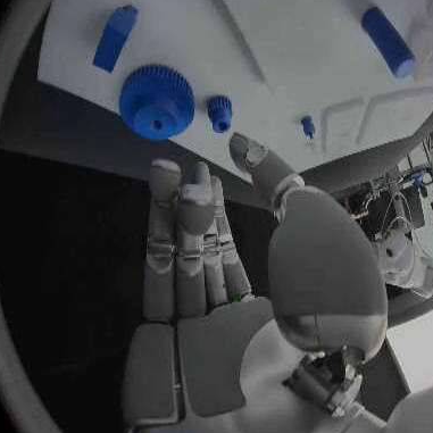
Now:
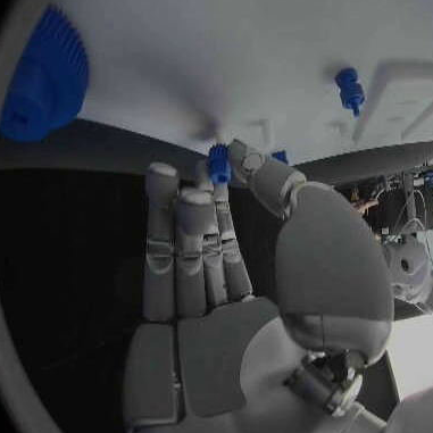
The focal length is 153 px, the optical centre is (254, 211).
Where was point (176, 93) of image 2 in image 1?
[223, 133]
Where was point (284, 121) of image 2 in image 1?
[276, 146]
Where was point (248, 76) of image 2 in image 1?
[258, 126]
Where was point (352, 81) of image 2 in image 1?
[308, 122]
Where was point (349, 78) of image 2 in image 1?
[307, 121]
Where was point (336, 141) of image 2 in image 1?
[312, 155]
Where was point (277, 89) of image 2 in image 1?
[272, 130]
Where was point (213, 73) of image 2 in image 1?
[243, 125]
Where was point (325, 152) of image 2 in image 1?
[306, 165]
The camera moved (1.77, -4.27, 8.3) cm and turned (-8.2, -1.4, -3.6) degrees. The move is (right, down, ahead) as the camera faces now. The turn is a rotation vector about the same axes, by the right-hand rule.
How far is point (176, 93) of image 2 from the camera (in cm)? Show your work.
Match in image 1: (223, 133)
Lens distortion: too large to triangulate
Depth ≈ 7.1 cm
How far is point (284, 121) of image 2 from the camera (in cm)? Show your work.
Match in image 1: (276, 146)
Lens distortion: too large to triangulate
Depth ≈ 11.8 cm
